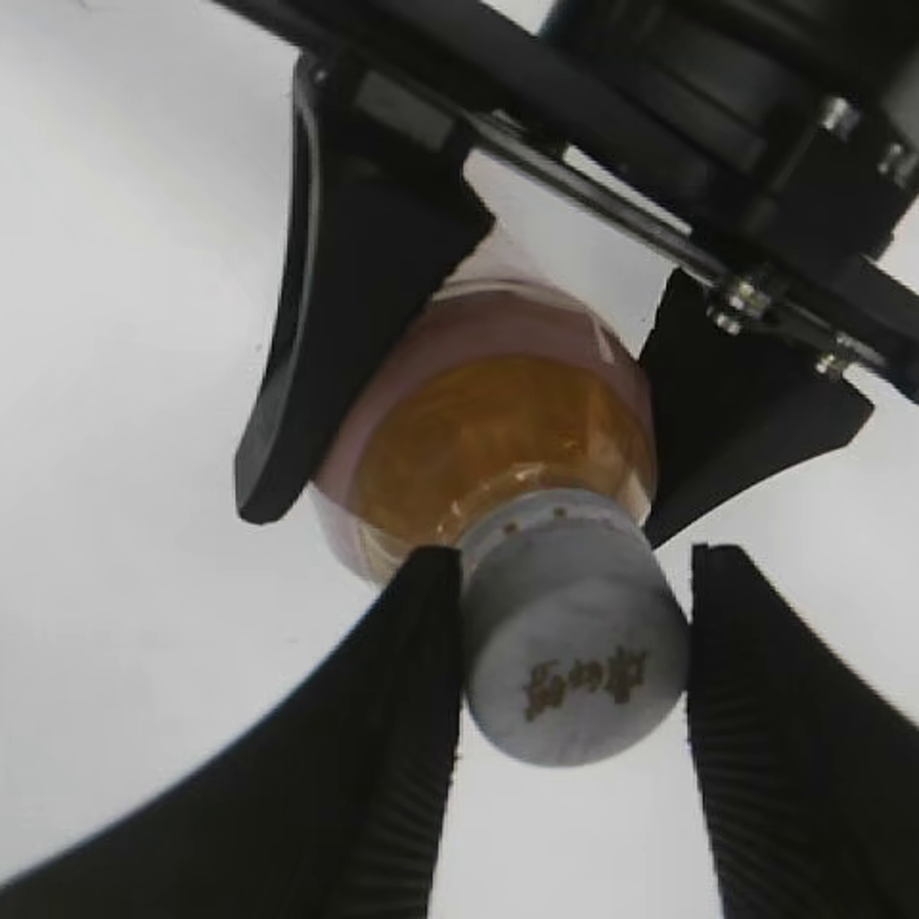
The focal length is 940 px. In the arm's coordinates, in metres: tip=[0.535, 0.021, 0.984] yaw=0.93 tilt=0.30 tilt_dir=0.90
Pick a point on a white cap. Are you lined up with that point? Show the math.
White cap: at (575, 650)
Spot straight below the gripper: (579, 621)
Offset right in the image ≈ -0.003 m
Offset up in the image ≈ 0.000 m
Image right, in the arm's axes = (cos(yaw), sin(yaw)) = (cos(0.93), sin(0.93)) = (0.598, 0.802)
Image up, in the arm's axes = (-sin(yaw), cos(yaw)) = (-0.802, 0.598)
Move = offset right · image right + offset up · image up = -0.003 · (0.598, 0.802) + 0.000 · (-0.802, 0.598) = (-0.002, -0.002) m
Target = tip + move = (0.535, 0.021) + (-0.002, -0.002) = (0.533, 0.019) m
Distance to move = √((-0.002)² + (-0.002)²) = 0.003 m
Lined up (within 0.02 m)? 0.003 < 0.02, so yes
